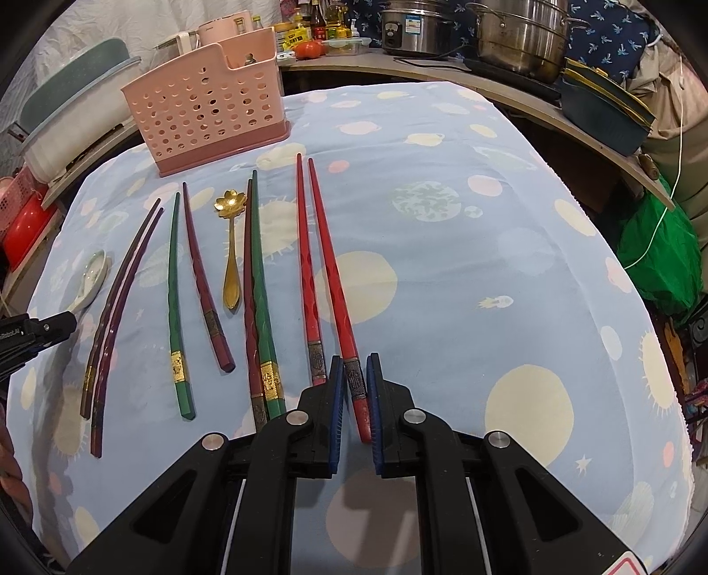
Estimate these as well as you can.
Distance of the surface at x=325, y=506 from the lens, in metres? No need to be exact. Approx. 0.09 metres.
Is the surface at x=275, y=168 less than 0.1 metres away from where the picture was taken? No.
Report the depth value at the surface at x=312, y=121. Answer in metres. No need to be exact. Approx. 0.30 metres.
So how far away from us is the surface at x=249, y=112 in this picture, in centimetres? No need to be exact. Approx. 24 centimetres.
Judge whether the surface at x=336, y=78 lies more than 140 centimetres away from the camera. No.
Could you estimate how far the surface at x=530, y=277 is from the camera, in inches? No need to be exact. Approx. 6 inches.
